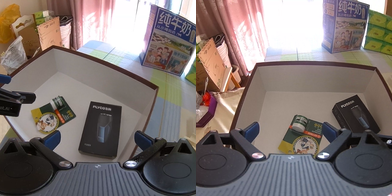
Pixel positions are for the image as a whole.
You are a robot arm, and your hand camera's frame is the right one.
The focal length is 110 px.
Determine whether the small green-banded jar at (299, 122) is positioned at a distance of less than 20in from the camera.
Yep
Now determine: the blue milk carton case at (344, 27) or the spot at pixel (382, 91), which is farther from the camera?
The blue milk carton case at (344, 27) lies farther out.
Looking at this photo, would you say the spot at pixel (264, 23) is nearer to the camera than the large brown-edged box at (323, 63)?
Nope
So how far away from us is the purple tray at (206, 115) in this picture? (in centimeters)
The depth is 58.6cm.
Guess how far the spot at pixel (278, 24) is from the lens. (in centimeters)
Close to 120.9cm.
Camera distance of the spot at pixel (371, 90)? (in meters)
Depth: 0.288m.
